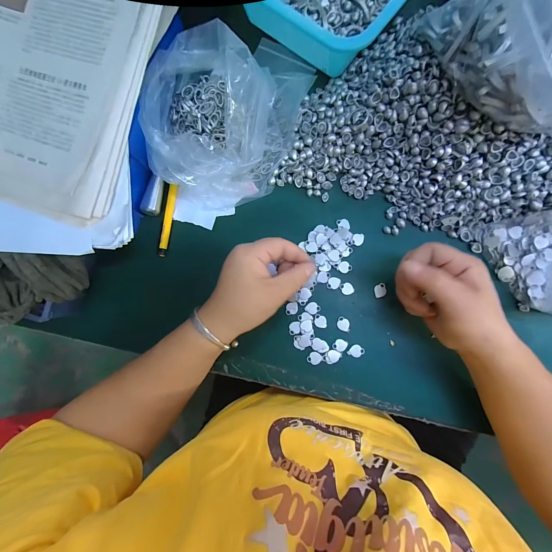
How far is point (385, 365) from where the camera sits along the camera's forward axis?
11.66 inches

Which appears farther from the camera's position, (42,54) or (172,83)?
(172,83)

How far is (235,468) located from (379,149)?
328mm

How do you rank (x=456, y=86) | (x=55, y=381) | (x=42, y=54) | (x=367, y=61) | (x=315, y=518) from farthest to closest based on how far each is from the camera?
1. (x=55, y=381)
2. (x=367, y=61)
3. (x=456, y=86)
4. (x=42, y=54)
5. (x=315, y=518)

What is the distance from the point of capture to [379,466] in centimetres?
19.7

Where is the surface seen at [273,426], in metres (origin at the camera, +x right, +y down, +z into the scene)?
(-0.002, 0.114, 0.200)

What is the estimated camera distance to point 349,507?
16.7cm

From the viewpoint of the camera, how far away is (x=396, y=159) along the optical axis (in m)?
0.296

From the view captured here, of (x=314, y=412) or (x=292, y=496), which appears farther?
(x=314, y=412)

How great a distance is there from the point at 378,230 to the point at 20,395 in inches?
59.21

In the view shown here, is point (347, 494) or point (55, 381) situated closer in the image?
point (347, 494)

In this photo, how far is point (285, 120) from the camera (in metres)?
0.320

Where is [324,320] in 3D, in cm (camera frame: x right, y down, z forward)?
(5.5, 5.1, 30.2)

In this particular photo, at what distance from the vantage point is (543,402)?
211 mm

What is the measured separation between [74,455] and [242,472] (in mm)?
115

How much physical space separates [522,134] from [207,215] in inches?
13.43

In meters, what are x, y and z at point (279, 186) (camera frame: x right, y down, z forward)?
(0.005, -0.107, 0.317)

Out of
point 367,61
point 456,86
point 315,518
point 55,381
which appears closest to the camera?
point 315,518

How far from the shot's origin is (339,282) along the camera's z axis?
0.305m

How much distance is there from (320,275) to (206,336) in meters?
0.145

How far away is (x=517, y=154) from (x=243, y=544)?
15.36 inches

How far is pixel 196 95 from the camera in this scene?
0.297m

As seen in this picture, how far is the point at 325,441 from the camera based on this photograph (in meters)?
0.202
